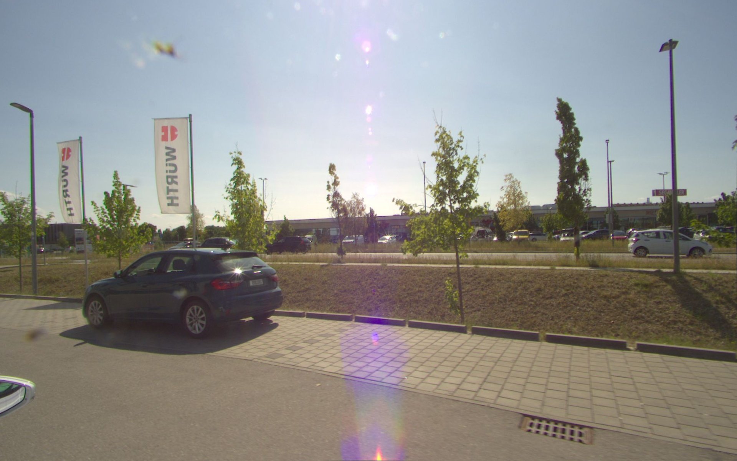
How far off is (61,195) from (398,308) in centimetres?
1768

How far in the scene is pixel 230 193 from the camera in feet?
45.9

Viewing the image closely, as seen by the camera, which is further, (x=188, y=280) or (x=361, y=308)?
(x=361, y=308)

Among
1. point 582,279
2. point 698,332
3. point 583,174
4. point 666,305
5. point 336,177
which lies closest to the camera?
point 698,332

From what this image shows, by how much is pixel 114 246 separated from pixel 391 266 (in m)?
12.4

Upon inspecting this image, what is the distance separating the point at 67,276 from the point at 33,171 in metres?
11.3

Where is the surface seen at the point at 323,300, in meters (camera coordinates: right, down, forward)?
(-1.76, 2.38, 14.71)

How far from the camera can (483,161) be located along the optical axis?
32.2 ft

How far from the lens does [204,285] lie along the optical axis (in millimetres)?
6024

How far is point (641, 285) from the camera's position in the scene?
11.5m

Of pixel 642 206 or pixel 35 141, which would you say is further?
pixel 642 206

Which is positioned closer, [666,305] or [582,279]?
[666,305]

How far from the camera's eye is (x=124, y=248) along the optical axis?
53.3ft

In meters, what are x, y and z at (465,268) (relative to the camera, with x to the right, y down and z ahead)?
(3.86, 1.19, 15.11)

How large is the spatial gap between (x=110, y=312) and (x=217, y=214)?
23.4 ft

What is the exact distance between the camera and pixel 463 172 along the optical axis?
1077cm

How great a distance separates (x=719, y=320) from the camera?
976 cm

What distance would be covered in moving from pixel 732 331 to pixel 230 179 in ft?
50.8

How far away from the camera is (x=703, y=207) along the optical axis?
77033mm

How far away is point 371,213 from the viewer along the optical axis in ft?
163

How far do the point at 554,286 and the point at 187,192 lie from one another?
1470 cm

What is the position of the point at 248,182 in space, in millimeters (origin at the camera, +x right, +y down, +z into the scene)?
(-4560, -1994, 14227)

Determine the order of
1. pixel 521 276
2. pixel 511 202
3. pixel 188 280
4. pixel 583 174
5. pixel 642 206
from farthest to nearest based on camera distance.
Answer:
pixel 642 206 → pixel 511 202 → pixel 583 174 → pixel 521 276 → pixel 188 280
